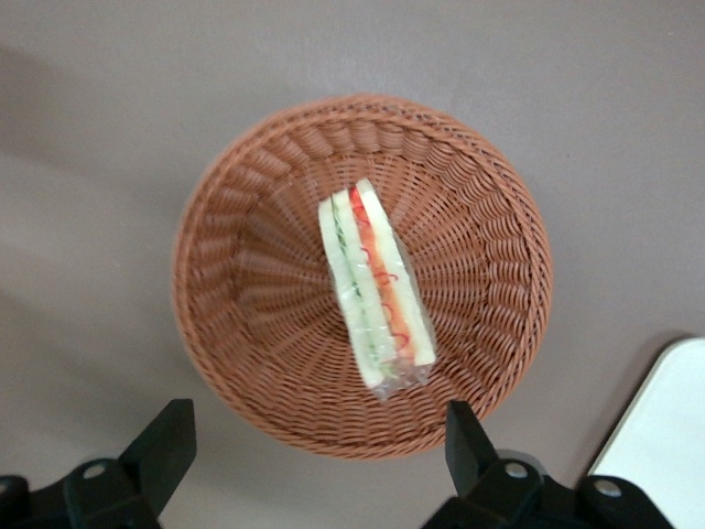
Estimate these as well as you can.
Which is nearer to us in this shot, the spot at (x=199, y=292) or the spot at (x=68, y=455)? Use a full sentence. In the depth comparison of the spot at (x=199, y=292) and the spot at (x=68, y=455), the closer one is the spot at (x=199, y=292).
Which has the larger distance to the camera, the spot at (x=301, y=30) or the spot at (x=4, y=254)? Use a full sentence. Ranking the spot at (x=301, y=30) and the spot at (x=4, y=254) by depth, the farther comes out as the spot at (x=4, y=254).
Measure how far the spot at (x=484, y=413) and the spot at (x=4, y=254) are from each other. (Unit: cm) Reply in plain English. Straight-line distance, the spot at (x=484, y=413) to the spot at (x=4, y=254): 44.6 cm.
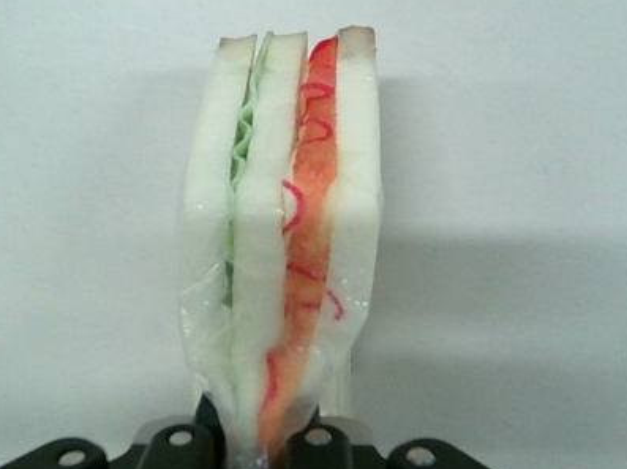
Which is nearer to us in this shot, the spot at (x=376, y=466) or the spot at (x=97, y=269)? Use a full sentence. In the depth comparison of the spot at (x=376, y=466) and the spot at (x=97, y=269), the closer one is the spot at (x=376, y=466).
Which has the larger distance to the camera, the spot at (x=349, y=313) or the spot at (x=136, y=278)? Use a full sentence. Ranking the spot at (x=349, y=313) and the spot at (x=136, y=278) by depth, the farther comes out as the spot at (x=136, y=278).
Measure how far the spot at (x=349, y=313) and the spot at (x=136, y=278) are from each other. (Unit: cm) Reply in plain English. Straight-line distance, the spot at (x=349, y=313) to the spot at (x=136, y=278): 13.5 cm.
